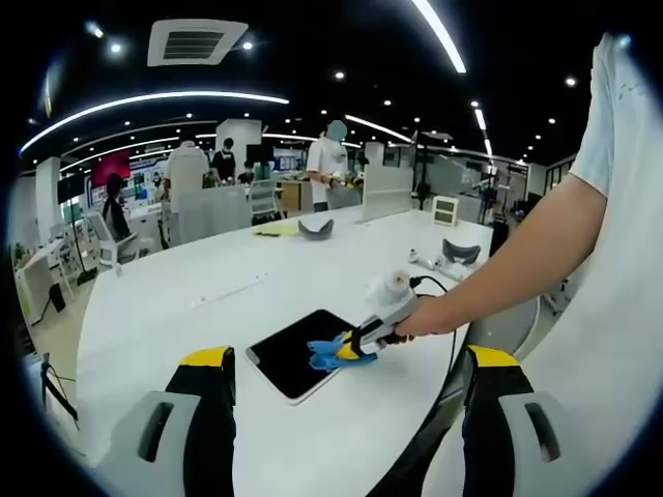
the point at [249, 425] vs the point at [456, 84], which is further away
the point at [456, 84]

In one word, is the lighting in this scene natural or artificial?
Artificial

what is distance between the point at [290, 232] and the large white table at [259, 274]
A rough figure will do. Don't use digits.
forty-nine centimetres

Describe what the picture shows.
A person's hand holds a gripper device pressing a blue cloth onto a dark-screened tablet on a white table, with several people and desks in the background.

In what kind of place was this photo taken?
An open-plan office or lab

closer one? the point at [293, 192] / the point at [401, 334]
the point at [401, 334]

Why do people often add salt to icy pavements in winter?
Salt lowers the freezing point of water, which helps the ice melt.

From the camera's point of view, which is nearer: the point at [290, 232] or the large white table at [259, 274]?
the large white table at [259, 274]

